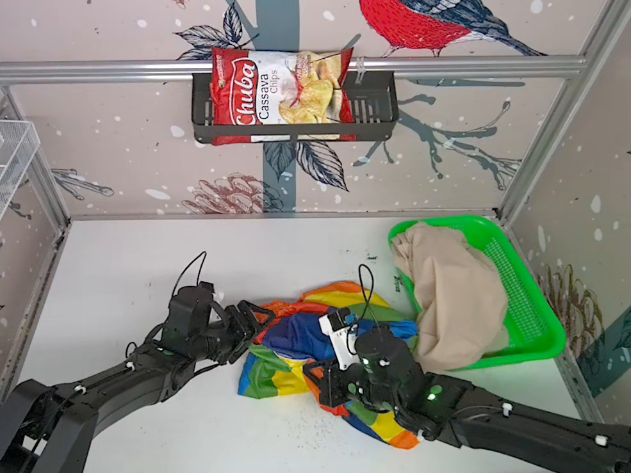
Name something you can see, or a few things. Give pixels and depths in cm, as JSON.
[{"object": "green plastic tray", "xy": [532, 331], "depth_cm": 96.4}, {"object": "black wire basket", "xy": [372, 98], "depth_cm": 98.0}, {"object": "red cassava chips bag", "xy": [275, 102], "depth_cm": 91.1}]
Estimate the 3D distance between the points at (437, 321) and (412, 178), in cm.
50.5
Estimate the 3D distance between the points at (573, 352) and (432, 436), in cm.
63.4
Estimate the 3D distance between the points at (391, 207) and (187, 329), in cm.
79.5
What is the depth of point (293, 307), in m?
0.937
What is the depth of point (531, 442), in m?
0.510
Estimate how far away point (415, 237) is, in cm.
96.9
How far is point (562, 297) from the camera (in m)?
1.061
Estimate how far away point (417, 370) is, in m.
0.649
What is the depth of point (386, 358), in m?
0.615
